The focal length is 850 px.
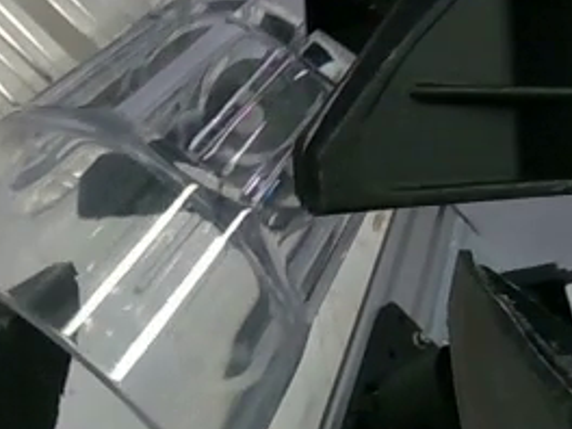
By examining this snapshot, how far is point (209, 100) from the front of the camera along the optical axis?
15.1 cm

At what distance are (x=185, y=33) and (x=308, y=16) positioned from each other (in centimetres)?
10.4

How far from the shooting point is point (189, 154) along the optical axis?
0.144 metres

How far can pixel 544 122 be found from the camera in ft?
0.648

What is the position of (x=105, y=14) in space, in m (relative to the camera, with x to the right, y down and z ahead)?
(-0.122, -0.135, 0.568)

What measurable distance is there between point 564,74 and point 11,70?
0.363 metres

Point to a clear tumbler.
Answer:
(167, 224)

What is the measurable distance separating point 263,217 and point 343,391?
1.359 feet

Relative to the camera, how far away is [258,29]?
0.167 meters

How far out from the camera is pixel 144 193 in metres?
0.137

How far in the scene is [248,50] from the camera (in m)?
0.162

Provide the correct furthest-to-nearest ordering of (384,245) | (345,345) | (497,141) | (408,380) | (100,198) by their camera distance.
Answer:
(384,245)
(345,345)
(408,380)
(497,141)
(100,198)

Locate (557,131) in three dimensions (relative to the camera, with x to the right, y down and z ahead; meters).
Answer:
(0.064, -0.020, 0.197)

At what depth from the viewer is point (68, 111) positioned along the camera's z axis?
142 millimetres

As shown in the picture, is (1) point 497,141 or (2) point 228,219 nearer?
(2) point 228,219

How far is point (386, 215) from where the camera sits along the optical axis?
2.343ft

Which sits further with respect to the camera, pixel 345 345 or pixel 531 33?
pixel 345 345

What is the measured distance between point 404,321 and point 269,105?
484mm
